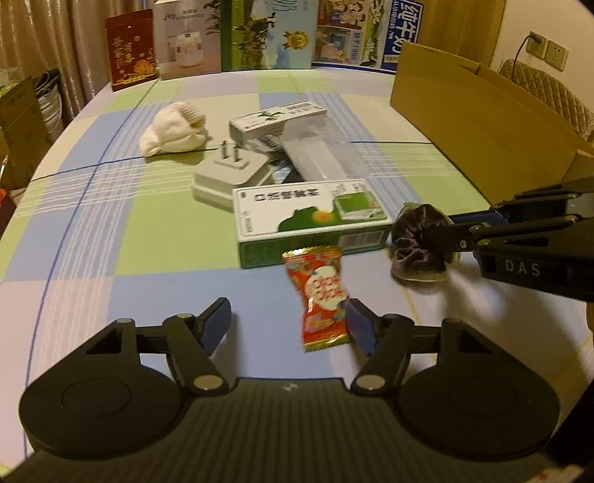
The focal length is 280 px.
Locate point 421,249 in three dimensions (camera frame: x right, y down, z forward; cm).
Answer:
(9.5, 0.9, 18.4)

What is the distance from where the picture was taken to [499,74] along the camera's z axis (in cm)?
35.2

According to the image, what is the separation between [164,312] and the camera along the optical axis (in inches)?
6.73

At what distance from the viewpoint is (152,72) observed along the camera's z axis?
0.472 metres

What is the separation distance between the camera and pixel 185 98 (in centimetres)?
41.0

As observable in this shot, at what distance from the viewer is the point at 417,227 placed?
18.6cm

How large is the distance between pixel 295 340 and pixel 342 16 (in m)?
0.665

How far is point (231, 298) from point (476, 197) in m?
0.303

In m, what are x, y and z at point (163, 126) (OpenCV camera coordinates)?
(-0.135, -0.117, 0.258)

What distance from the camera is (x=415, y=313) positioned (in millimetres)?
181

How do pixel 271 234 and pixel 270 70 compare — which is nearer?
pixel 271 234

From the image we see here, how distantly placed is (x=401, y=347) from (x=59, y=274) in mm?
255

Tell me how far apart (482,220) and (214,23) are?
1.851 feet

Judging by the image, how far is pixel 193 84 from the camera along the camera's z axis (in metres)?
0.459

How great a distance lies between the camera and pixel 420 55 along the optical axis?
32.2cm

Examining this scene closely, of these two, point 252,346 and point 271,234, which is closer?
point 252,346

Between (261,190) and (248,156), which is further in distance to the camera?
(248,156)
